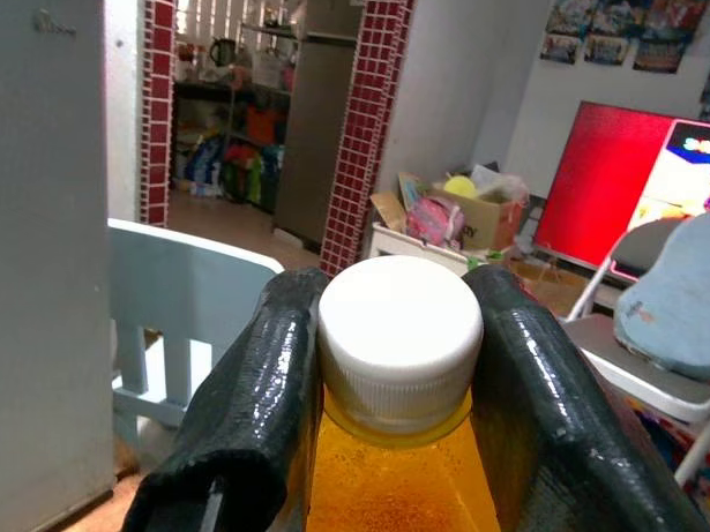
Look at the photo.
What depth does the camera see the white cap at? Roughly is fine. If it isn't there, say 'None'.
The camera's distance to the white cap comes out to 0.07 metres.
